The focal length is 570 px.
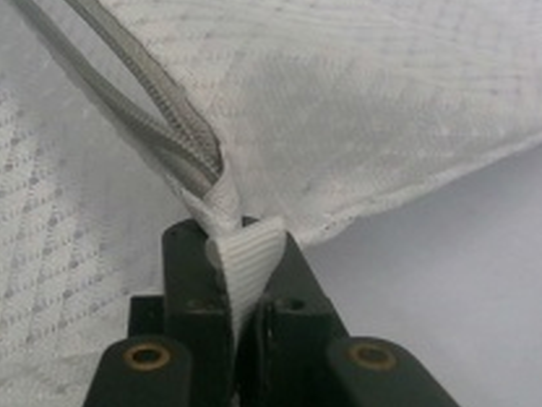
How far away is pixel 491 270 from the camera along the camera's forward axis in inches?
6.62

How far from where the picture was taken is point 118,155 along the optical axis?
14.6 cm

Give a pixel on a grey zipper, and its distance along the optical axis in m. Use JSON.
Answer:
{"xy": [168, 95], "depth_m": 0.099}

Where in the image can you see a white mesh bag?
(350, 66)

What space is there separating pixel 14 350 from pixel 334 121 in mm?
104

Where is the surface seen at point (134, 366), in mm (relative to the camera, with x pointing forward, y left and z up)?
(66, 16, -20)

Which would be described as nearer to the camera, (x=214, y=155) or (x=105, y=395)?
(x=105, y=395)

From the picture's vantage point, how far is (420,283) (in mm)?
163

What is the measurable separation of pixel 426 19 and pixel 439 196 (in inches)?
2.49

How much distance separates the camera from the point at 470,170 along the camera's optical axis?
0.576 feet

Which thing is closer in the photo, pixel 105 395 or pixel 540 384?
pixel 105 395

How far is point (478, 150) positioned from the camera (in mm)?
174

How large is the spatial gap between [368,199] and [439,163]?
2.3 cm

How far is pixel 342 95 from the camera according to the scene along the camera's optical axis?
163mm

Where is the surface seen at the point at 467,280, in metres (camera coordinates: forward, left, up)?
(0.166, -0.053, -0.021)

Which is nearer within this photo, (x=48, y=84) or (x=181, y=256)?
(x=181, y=256)

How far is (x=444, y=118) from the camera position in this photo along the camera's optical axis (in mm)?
170

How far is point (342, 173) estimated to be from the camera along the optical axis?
0.536ft
